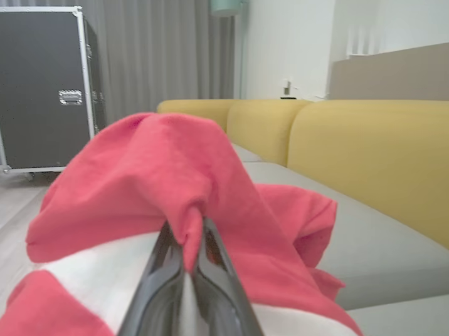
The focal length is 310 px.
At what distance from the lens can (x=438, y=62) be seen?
4.164 ft

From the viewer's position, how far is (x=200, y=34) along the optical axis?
3.47 metres

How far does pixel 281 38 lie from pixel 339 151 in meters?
1.50

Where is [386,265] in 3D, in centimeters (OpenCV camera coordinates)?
(35.7, 21.7, 69.7)

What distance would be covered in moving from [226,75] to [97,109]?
162.4 centimetres

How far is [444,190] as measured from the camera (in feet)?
2.83

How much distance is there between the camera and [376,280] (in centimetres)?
66.7

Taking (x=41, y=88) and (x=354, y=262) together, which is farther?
(x=41, y=88)

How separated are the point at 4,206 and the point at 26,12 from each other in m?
1.34

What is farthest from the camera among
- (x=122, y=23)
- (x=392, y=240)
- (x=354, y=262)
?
(x=122, y=23)

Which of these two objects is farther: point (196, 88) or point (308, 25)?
point (196, 88)

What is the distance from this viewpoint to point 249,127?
7.377 ft

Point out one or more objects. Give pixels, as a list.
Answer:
- garment [155, 164]

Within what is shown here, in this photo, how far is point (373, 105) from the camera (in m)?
1.23

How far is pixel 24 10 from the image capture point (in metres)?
2.03

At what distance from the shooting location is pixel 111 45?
324.8cm

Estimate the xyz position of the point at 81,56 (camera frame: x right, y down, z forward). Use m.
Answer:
(-1.033, -0.814, 2.191)

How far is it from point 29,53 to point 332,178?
2.14 m
